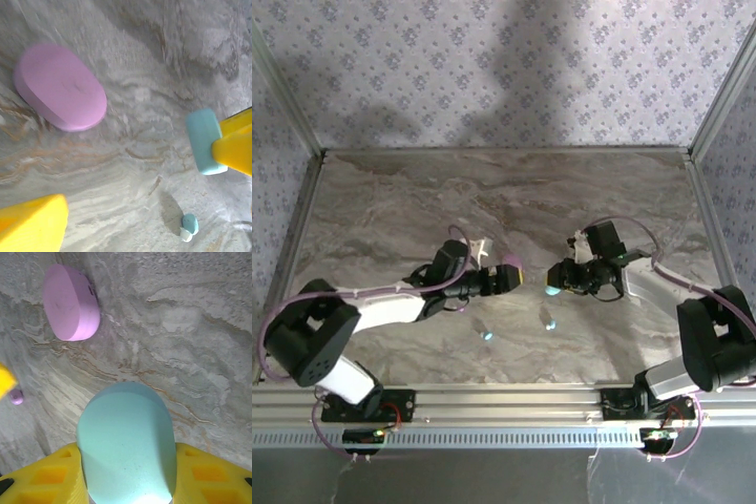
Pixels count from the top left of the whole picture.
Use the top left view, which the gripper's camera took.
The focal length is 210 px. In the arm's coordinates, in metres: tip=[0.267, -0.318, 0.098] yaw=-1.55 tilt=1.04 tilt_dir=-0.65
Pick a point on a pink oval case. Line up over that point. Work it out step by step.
Pink oval case: at (60, 86)
Where the gripper would land: (76, 198)
Offset right in the image ≈ -0.033 m
Offset up in the image ≈ 0.066 m
Image right, in the arm's axes = (cos(yaw), sin(yaw)) = (cos(-1.55), sin(-1.55)) = (0.021, -1.000)
Image up, in the arm's axes = (-sin(yaw), cos(yaw)) = (1.000, 0.021)
Move = offset right · image right + offset up · image up = -0.033 · (0.021, -1.000) + 0.066 · (1.000, 0.021) = (0.065, 0.034) m
Target = tip + move = (0.267, -0.318) + (0.065, 0.034) = (0.332, -0.284) m
Distance to move = √(0.065² + 0.034²) = 0.073 m
Lined up before the move (within 0.02 m)? 0.073 ≥ 0.02, so no
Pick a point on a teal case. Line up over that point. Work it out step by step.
Teal case: at (204, 141)
Where the gripper would land: (76, 198)
Offset right in the image ≈ 0.071 m
Offset up in the image ≈ 0.044 m
Image right, in the arm's axes = (cos(yaw), sin(yaw)) = (cos(-1.55), sin(-1.55)) = (0.021, -1.000)
Image up, in the arm's axes = (-sin(yaw), cos(yaw)) = (1.000, 0.021)
Move = offset right · image right + offset up · image up = 0.071 · (0.021, -1.000) + 0.044 · (1.000, 0.021) = (0.045, -0.070) m
Target = tip + move = (0.267, -0.318) + (0.045, -0.070) = (0.312, -0.388) m
Distance to move = √(0.045² + (-0.070)²) = 0.083 m
Lined up before the move (within 0.02 m)? 0.083 ≥ 0.02, so no
